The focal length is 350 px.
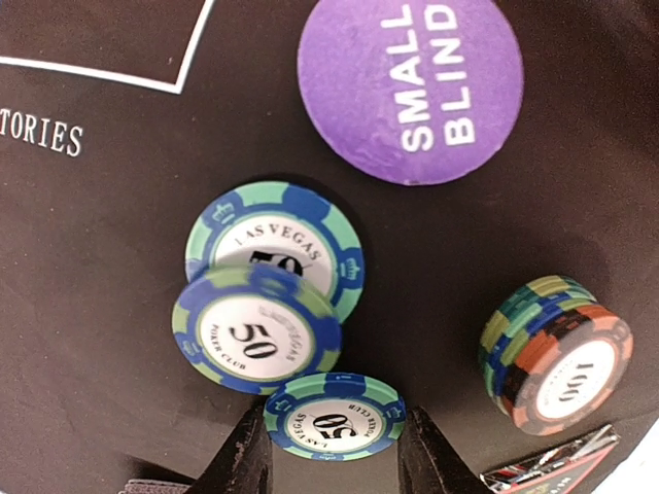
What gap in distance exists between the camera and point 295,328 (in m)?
0.07

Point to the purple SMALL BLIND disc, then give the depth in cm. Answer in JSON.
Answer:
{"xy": [412, 86], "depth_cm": 6.2}

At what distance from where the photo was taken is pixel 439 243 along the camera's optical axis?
77 millimetres

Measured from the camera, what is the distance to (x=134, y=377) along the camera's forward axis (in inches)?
3.43

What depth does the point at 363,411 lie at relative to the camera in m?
0.08

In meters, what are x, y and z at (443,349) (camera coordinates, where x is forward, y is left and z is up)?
(0.087, -0.030, -0.028)

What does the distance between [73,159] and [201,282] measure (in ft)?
0.15

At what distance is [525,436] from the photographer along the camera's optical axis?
0.346ft

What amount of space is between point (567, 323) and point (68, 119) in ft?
0.41

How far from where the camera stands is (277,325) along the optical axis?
0.07 m

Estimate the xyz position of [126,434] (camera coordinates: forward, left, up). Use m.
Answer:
(0.096, 0.072, -0.067)

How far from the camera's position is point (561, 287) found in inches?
3.01

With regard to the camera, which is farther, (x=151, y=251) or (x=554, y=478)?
(x=554, y=478)

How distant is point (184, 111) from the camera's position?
6.5cm

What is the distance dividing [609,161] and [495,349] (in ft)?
0.19

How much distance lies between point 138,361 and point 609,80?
149 mm

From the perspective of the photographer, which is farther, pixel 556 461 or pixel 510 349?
pixel 556 461
